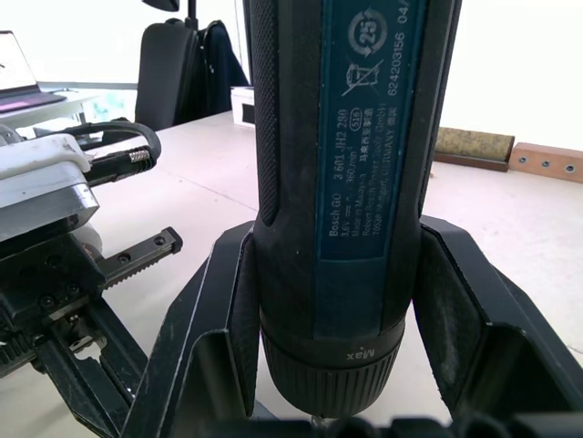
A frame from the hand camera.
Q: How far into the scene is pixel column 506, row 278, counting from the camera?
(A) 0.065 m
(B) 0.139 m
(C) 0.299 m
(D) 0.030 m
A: A
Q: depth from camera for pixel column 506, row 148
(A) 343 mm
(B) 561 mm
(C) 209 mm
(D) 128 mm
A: B
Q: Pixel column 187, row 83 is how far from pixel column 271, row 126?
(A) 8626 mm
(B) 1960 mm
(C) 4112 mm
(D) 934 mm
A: D
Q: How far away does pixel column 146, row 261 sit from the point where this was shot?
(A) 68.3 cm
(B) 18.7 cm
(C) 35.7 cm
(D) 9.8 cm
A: B
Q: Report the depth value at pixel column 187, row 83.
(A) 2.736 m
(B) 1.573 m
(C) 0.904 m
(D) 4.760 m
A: C
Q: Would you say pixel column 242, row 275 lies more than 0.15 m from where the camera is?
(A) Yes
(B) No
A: B
